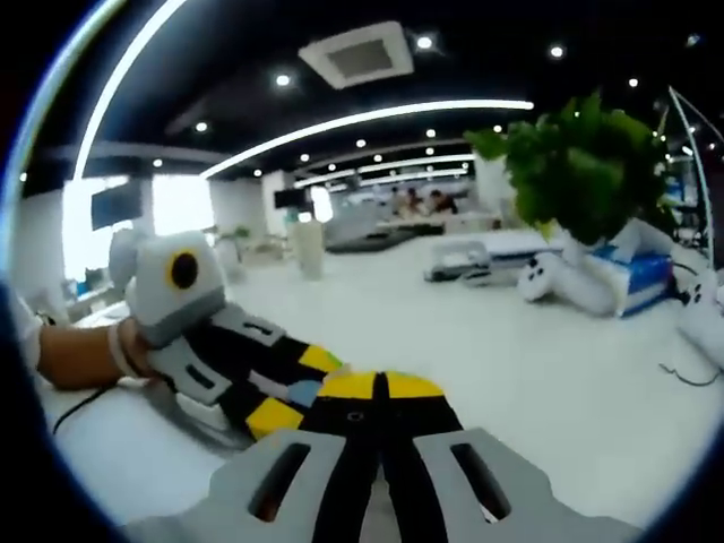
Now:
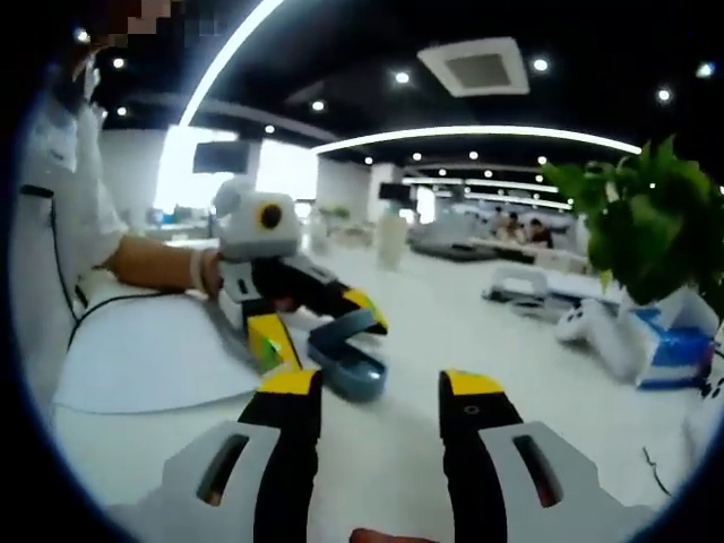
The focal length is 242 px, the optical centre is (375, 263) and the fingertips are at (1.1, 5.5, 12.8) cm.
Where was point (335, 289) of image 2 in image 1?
[287, 350]
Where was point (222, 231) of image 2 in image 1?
[130, 302]
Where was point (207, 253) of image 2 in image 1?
[123, 327]
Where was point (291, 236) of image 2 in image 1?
[214, 289]
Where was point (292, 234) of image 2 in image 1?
[215, 286]
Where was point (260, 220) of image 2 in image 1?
[172, 278]
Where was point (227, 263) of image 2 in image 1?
[157, 349]
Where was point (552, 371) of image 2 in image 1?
[534, 331]
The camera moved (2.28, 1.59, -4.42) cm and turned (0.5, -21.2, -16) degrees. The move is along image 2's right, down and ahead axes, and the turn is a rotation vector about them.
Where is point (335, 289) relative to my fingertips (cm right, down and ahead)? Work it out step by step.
In image 1: (287, 350)
Lens distortion: too large to triangulate
Depth ≈ 20.6 cm
Right of the camera = (x - centre x) × depth / focal length = (335 - 375) × 20.6 / 242 = -3.4 cm
Down from the camera = (y - centre y) × depth / focal length = (289 - 263) × 20.6 / 242 = 2.2 cm
Offset = (right, down, depth) - fingertips = (-3.4, 2.2, 20.6) - (1.1, 5.5, 12.8) = (-4.5, -3.3, 7.8) cm
Between the fingers? no
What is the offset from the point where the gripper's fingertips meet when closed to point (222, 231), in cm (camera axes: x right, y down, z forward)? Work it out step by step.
In image 1: (130, 302)
Lens distortion: too large to triangulate
Depth ≈ 18.4 cm
Right of the camera ≈ -13.8 cm
Down from the camera ≈ -2.9 cm
Offset = (right, down, depth) - fingertips = (-13.8, -2.9, 18.4) - (1.1, 5.5, 12.8) = (-14.9, -8.4, 5.6) cm
Between the fingers? no
